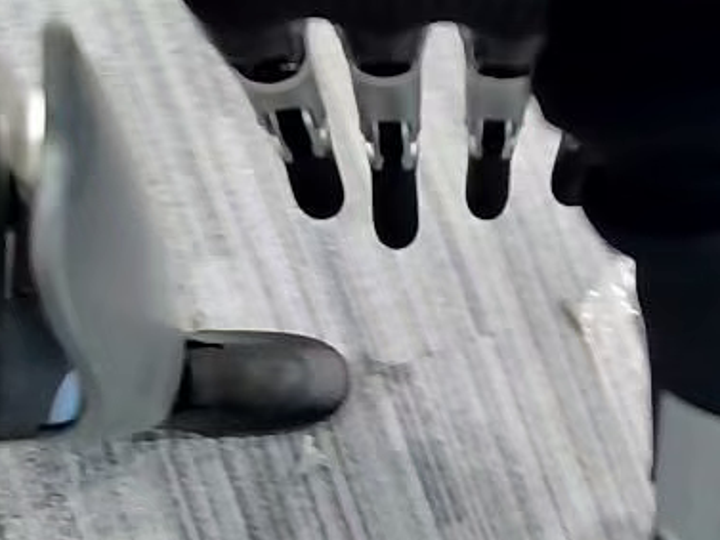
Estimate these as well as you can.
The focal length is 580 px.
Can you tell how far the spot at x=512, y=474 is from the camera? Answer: 44.6 centimeters.
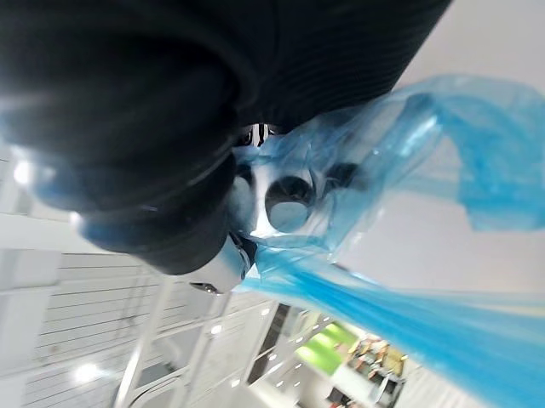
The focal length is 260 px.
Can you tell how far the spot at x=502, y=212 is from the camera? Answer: 19.6 centimeters.
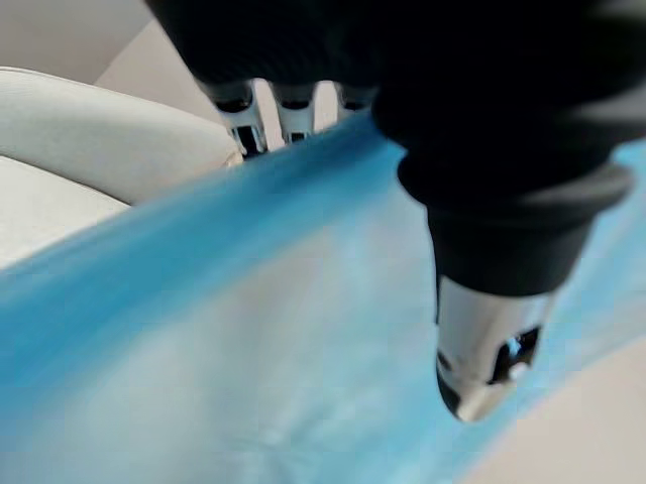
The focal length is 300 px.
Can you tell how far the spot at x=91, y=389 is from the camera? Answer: 16.5 centimeters.
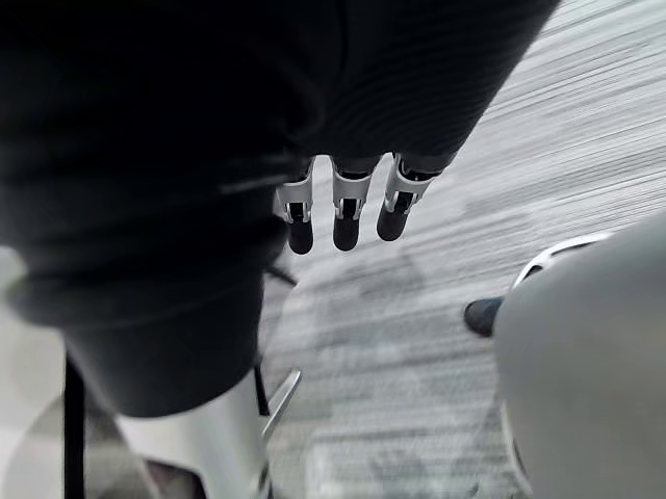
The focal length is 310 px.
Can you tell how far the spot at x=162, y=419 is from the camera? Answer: 6.1 centimeters.
